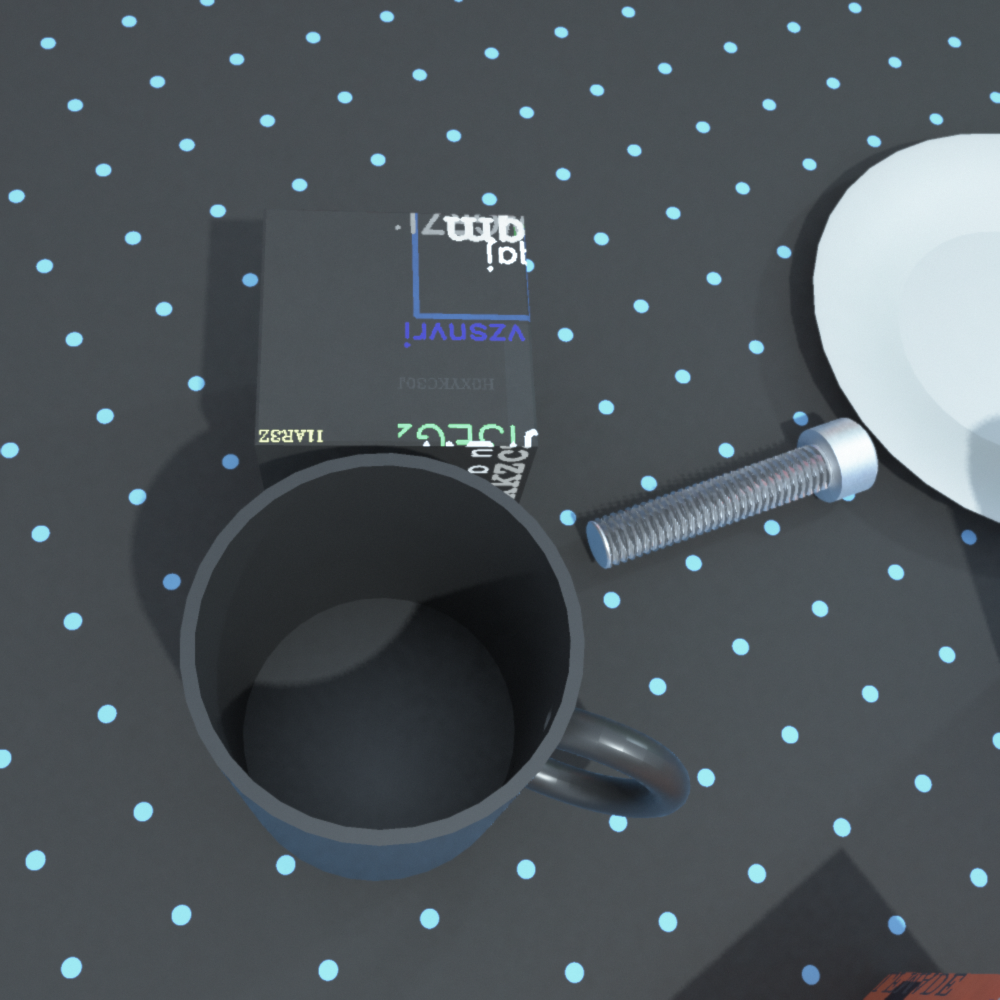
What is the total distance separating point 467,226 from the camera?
0.963 ft

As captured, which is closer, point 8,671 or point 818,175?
point 8,671

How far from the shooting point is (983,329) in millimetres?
406

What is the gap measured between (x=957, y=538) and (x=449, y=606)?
17.3 cm

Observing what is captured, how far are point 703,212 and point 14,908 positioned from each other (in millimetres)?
317

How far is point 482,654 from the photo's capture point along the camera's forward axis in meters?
0.34

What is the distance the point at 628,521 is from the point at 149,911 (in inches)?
6.89

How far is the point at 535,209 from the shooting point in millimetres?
409

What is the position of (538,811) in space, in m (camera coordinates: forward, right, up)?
(0.330, 0.011, -0.090)

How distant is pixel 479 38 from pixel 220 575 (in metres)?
0.28

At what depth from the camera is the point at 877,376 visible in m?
0.38

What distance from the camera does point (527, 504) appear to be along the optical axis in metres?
0.37

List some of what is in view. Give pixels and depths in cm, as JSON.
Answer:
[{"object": "box", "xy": [395, 342], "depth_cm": 27.9}]

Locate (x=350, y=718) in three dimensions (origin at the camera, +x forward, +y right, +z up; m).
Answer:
(0.330, -0.043, -0.063)

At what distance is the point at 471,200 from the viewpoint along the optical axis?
0.41 metres

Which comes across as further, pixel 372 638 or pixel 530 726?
pixel 372 638

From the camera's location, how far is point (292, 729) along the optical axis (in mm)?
327

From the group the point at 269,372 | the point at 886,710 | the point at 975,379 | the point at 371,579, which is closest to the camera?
the point at 269,372
